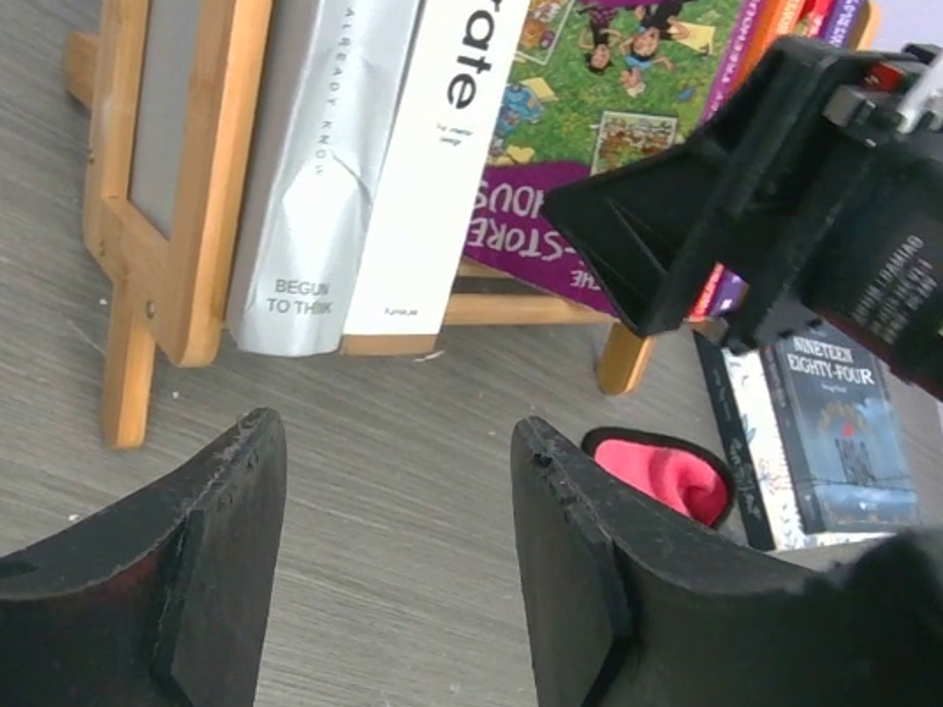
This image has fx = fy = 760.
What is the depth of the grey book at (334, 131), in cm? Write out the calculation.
Physical span ≈ 4.0 cm
Edge pixels: (257, 119), (387, 140)
Span in the image = √((387 − 257)² + (140 − 119)²) = 132 px
Distance = focal length × physical span ÷ span in the image = 760 × 4.0 ÷ 132 = 23.0 cm
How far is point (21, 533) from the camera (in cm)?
30.9
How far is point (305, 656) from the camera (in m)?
0.357
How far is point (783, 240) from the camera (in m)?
0.223
